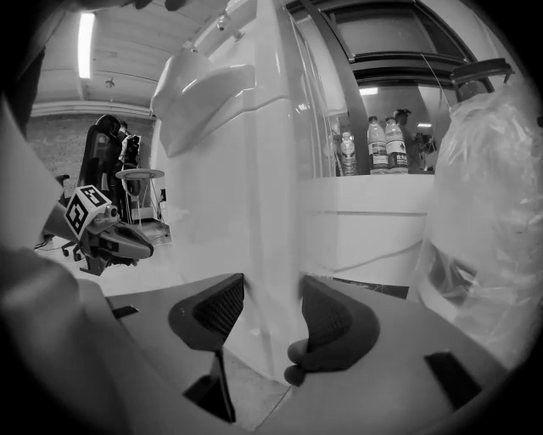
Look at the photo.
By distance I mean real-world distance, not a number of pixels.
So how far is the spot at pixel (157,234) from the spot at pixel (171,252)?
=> 31.5 inches.
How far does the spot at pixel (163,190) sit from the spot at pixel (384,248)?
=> 98.7 inches.
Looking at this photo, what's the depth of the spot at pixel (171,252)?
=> 29.6 inches.
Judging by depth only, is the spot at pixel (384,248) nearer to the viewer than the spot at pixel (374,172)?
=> Yes.
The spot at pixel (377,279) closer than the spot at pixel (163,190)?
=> Yes.
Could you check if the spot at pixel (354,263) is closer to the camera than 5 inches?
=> No.
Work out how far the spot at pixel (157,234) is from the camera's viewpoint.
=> 47.7 inches.
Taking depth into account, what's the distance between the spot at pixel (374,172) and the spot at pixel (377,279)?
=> 12.4 inches.
